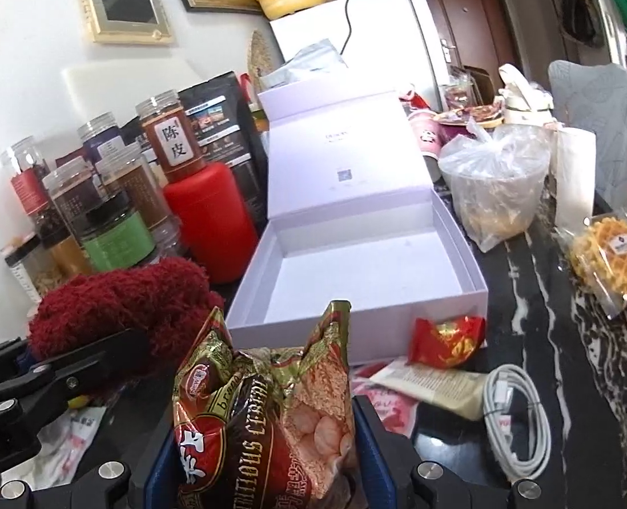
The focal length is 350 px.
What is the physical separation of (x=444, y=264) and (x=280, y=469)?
0.340 meters

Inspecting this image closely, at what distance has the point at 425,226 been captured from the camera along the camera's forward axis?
1.484ft

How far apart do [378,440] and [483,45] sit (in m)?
4.145

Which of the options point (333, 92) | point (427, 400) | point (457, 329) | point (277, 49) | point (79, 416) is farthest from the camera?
point (277, 49)

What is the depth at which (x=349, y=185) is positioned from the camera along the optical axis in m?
0.461

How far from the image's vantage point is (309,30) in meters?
0.983

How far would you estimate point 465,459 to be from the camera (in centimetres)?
18.8

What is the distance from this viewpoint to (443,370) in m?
0.240

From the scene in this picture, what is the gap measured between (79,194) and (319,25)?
963mm

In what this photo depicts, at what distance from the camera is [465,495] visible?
6.1 centimetres

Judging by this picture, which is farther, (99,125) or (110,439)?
(99,125)

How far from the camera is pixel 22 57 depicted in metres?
0.349

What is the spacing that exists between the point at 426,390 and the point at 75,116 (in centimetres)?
61.4

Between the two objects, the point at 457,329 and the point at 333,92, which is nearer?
the point at 457,329

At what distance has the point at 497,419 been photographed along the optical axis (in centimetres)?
17.9

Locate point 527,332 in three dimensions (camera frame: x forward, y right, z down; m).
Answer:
(0.264, 0.191, 0.060)

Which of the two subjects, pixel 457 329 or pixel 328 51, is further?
pixel 328 51

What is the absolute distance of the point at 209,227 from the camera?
43.2 centimetres

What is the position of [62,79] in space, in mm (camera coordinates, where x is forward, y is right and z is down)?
(427, -399, -319)

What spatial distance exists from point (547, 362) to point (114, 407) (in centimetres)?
42.6

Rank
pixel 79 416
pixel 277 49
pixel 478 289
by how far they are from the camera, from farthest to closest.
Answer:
pixel 277 49
pixel 79 416
pixel 478 289

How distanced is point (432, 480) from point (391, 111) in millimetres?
536

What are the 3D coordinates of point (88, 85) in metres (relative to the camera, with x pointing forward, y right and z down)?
(0.475, -0.376, -0.317)
